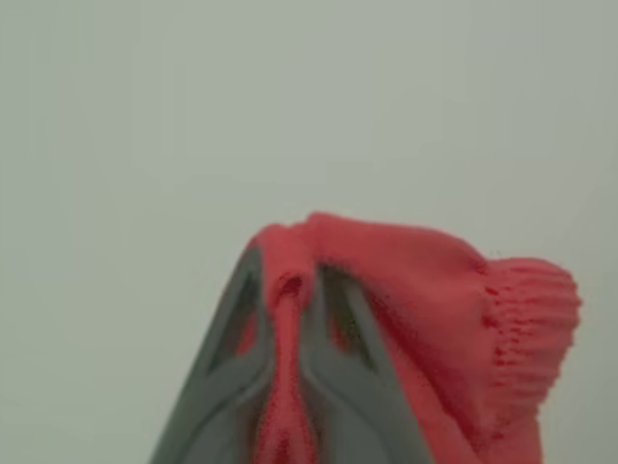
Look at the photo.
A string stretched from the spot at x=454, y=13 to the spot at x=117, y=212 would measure 242 mm.
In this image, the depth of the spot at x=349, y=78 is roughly 432 mm.
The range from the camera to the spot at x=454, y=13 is 434 mm.
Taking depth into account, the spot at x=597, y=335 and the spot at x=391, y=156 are 178 mm apart.
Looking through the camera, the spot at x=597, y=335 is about 454 mm away.
